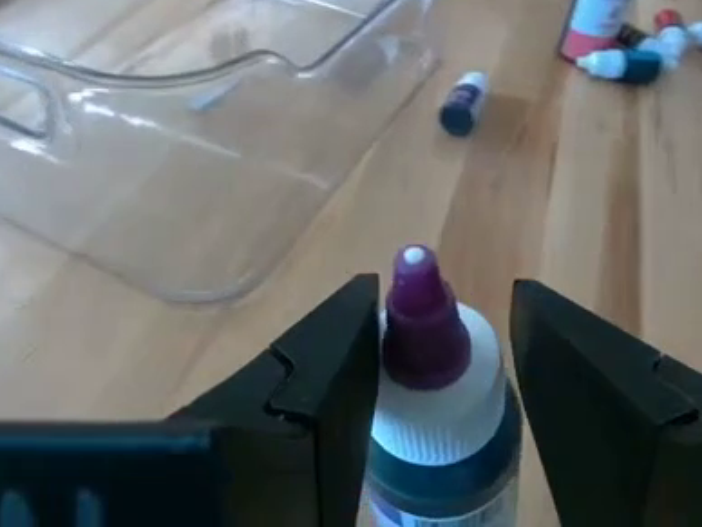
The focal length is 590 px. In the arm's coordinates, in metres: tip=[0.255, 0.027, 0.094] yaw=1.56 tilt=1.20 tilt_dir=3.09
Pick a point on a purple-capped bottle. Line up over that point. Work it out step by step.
Purple-capped bottle: pixel (447, 419)
Going straight down, the gripper lands at: (402, 510)
Gap right in the image ≈ -0.003 m
Gap up in the image ≈ -0.022 m (measured parallel to the ground, though from here the point appears above the landing spot)
Image right, in the arm's axes = (cos(yaw), sin(yaw)) = (cos(1.56), sin(1.56)) = (0.011, 1.000)
Image up, in the arm's axes = (-sin(yaw), cos(yaw)) = (-1.000, 0.011)
Move = gap right × image right + gap up × image up = -0.003 × (0.011, 1.000) + (-0.022) × (-1.000, 0.011) = (0.022, -0.003) m
New position = tip + move = (0.255, 0.027) + (0.022, -0.003) = (0.277, 0.024) m
Length of the move = √(0.022² + (-0.003)²) = 0.022 m
Lined up already (within 0.02 m)? 0.022 ≥ 0.02, so no
